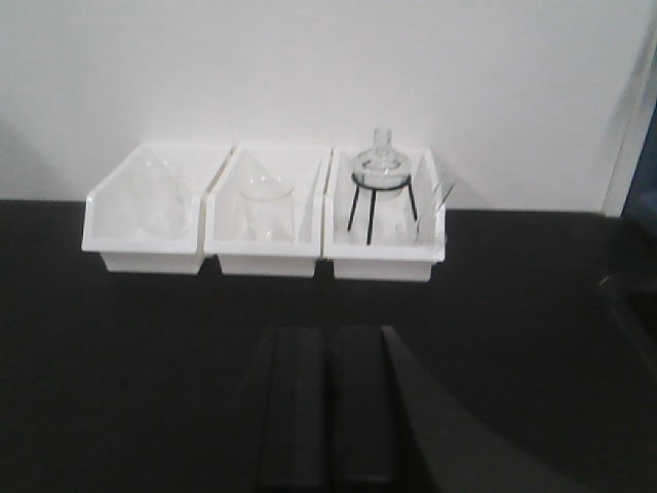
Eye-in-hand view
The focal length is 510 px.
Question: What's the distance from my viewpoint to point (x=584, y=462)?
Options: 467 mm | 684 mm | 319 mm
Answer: 467 mm

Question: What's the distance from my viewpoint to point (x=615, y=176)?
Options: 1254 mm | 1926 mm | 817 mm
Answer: 817 mm

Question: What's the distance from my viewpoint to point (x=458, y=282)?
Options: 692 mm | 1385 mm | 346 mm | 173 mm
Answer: 692 mm

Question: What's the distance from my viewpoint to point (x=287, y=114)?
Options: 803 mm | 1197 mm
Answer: 803 mm

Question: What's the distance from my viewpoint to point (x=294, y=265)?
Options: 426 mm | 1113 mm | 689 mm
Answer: 689 mm

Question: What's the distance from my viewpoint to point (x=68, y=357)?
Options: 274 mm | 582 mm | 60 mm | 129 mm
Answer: 582 mm

